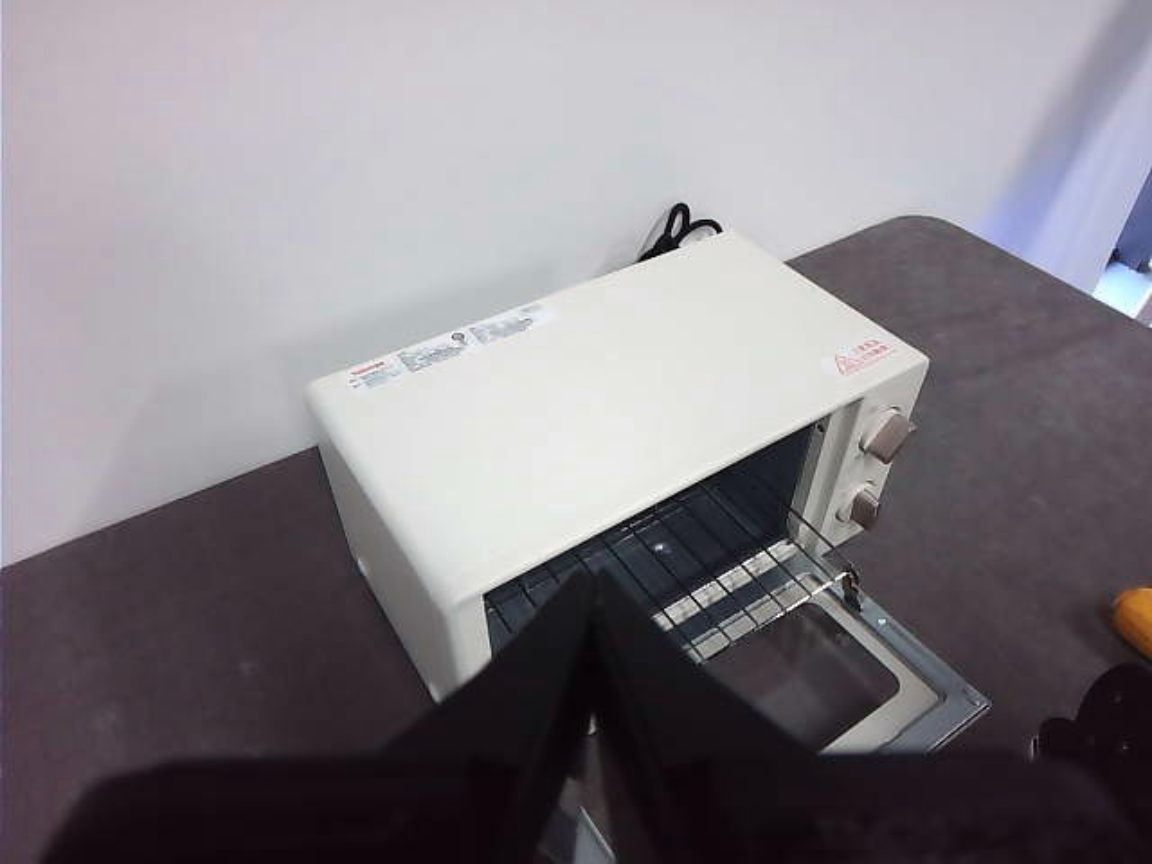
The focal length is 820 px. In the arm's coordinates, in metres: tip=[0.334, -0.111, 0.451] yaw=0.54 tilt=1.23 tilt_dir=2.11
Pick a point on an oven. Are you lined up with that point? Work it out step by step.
Oven: at (612, 398)
Spot straight below the gripper: below the picture
Offset right in the picture: about 0.011 m
Offset up in the picture: about 0.334 m
Picture right, in the arm's axes = (cos(yaw), sin(yaw)) = (cos(0.54), sin(0.54)) = (0.858, 0.514)
Picture up, in the arm's axes = (-sin(yaw), cos(yaw)) = (-0.514, 0.858)
Move = offset right * picture right + offset up * picture up = 0.011 * (0.858, 0.514) + 0.334 * (-0.514, 0.858) = (-0.162, 0.292) m
New position = tip + move = (0.334, -0.111) + (-0.162, 0.292) = (0.172, 0.181) m
Length of the move = sqrt((-0.162)^2 + 0.292^2) = 0.334 m
Lined up (within 0.02 m)? 0.334 >= 0.02, so no
